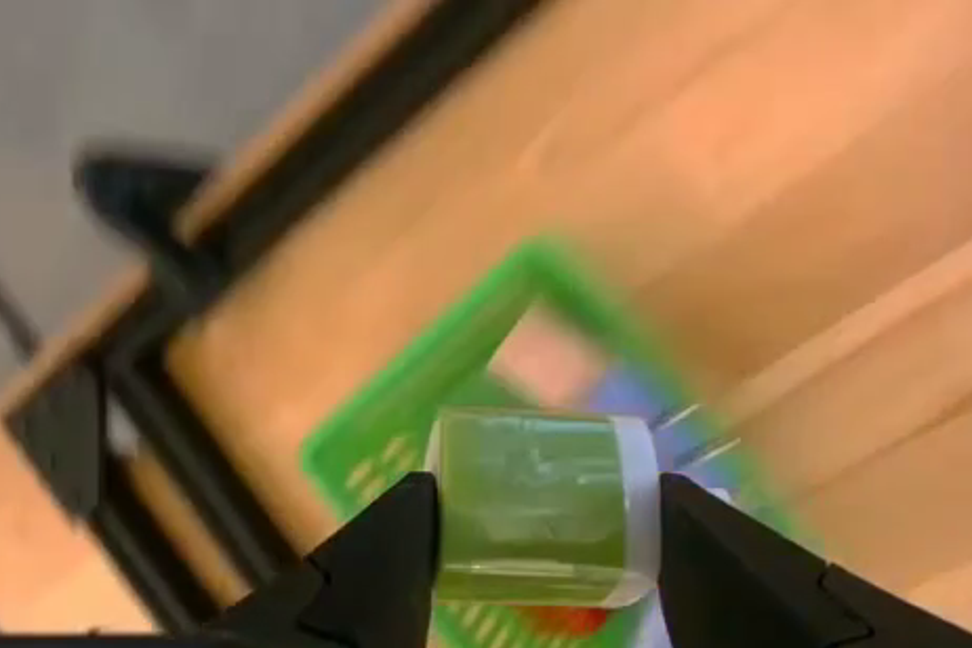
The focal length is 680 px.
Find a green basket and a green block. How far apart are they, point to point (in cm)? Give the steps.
Green basket: pixel (369, 436), depth ≈ 23.3 cm
Green block: pixel (539, 505), depth ≈ 9.9 cm
Offset in the image plane ≈ 4.6 cm
Depth offset = 23.3 - 9.9 = 13.4 cm
Total distance = sqrt(offset in the image plane^2 + depth offset^2) = sqrt(4.6^2 + 13.4^2) = 14.2 cm
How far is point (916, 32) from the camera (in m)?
0.207
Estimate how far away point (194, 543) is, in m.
0.313
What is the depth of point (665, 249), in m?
0.239
